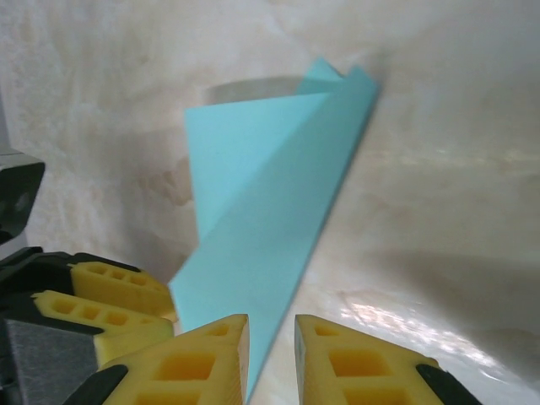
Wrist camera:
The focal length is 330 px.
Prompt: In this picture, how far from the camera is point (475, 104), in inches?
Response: 3 inches

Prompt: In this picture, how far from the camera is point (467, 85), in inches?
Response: 3 inches

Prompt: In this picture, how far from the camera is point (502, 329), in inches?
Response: 3 inches

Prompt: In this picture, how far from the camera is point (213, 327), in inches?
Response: 3 inches

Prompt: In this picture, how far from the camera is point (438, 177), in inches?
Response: 4 inches

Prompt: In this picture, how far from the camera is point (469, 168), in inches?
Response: 3 inches

